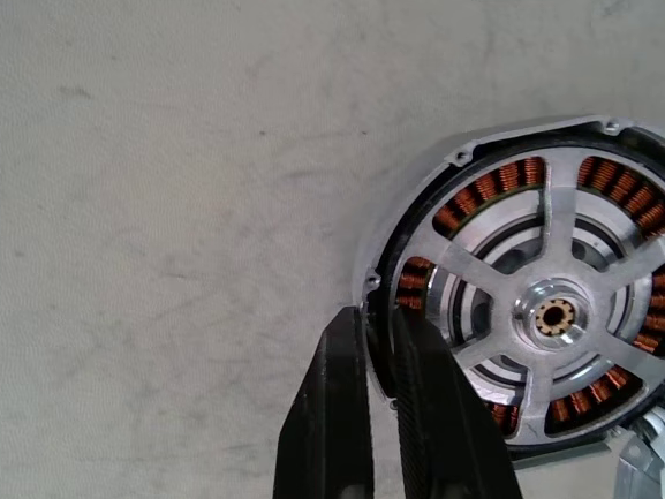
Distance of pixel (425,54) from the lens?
The depth is 11.6 cm.
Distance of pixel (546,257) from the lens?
The depth is 9.9 cm.
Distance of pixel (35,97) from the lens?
The depth is 10.8 cm.
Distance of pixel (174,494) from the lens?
The depth is 12.9 cm.
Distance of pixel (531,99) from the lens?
The depth is 11.8 cm.
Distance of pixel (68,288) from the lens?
The depth is 11.6 cm.
